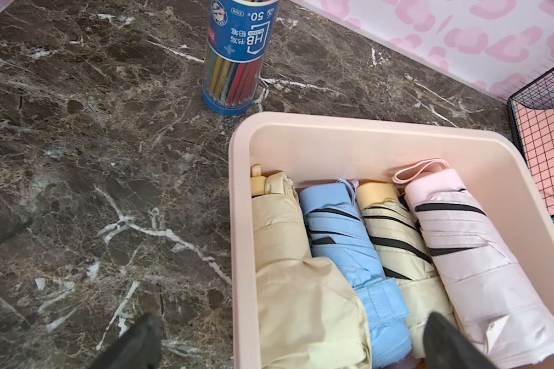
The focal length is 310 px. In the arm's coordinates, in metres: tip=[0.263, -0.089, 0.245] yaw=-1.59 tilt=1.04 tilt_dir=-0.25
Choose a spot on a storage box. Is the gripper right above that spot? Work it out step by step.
Storage box: at (323, 149)
Where the gripper would land: (232, 336)
Offset right in the picture ≈ 0.076 m
Offset up in the picture ≈ 0.139 m
Picture right, in the arm's axes = (cos(yaw), sin(yaw)) = (cos(-1.59), sin(-1.59)) = (-0.019, -1.000)
Picture up, in the arm's axes = (-sin(yaw), cos(yaw)) = (1.000, -0.019)
Move = offset right * picture right + offset up * picture up = 0.076 * (-0.019, -1.000) + 0.139 * (1.000, -0.019) = (0.138, -0.079) m
New position = tip + move = (0.263, -0.089) + (0.138, -0.079) = (0.401, -0.168) m
Length of the move = sqrt(0.138^2 + (-0.079)^2) = 0.159 m
Lined up (within 0.02 m)? 0.159 >= 0.02, so no
